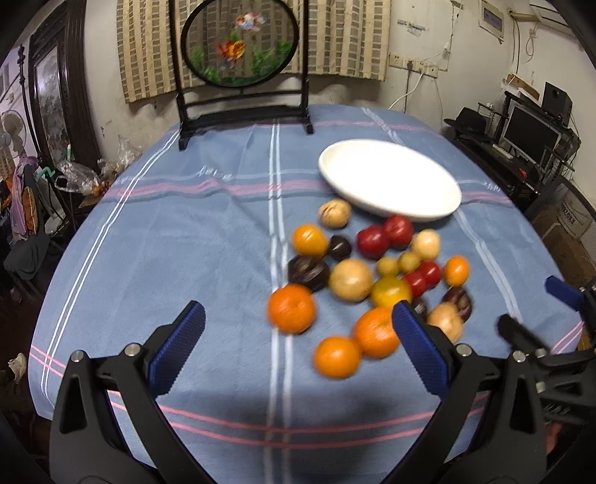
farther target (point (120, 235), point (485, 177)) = point (485, 177)
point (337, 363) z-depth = 15.5 centimeters
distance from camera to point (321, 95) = 107.5 centimeters
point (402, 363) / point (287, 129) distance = 58.1 centimeters
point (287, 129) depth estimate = 56.8 centimeters
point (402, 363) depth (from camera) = 17.3 centimeters
